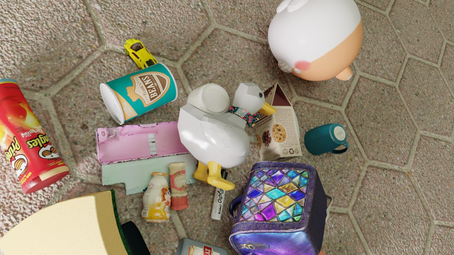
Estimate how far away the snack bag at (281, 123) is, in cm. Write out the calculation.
Edges: (274, 83), (288, 159)
True span ≈ 21.5 cm
Span in pixels = √((288 − 274)² + (159 − 83)²) = 77 px
Focal length ≈ 330 px
Depth = focal length × true span / span in pixels = 330 × 21.5 / 77 = 92.1 cm
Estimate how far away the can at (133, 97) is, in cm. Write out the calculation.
Edges: (105, 107), (173, 75)
True span ≈ 17.3 cm
Span in pixels = √((173 − 105)² + (107 − 75)²) = 75 px
Depth = focal length × true span / span in pixels = 330 × 17.3 / 75 = 76.1 cm
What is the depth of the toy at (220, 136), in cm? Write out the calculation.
Edges: (250, 82), (198, 180)
True span ≈ 26.2 cm
Span in pixels = √((250 − 198)² + (180 − 82)²) = 111 px
Depth = focal length × true span / span in pixels = 330 × 26.2 / 111 = 77.9 cm
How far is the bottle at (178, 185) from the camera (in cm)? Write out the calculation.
Edges: (177, 161), (179, 210)
True span ≈ 11.2 cm
Span in pixels = √((179 − 177)² + (210 − 161)²) = 49 px
Depth = focal length × true span / span in pixels = 330 × 11.2 / 49 = 75.4 cm
